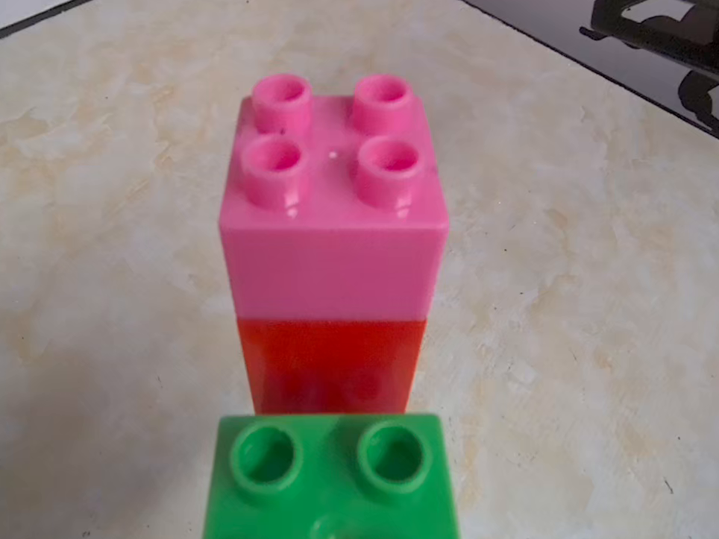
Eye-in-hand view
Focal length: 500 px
With the gripper camera view in mind, would the pink brick near (333, 209) be narrower than 0.6 inches?
Nope
To be placed on the red brick near (333, 364), does the pink brick near (333, 209) have to go down or up in the frame?
Down
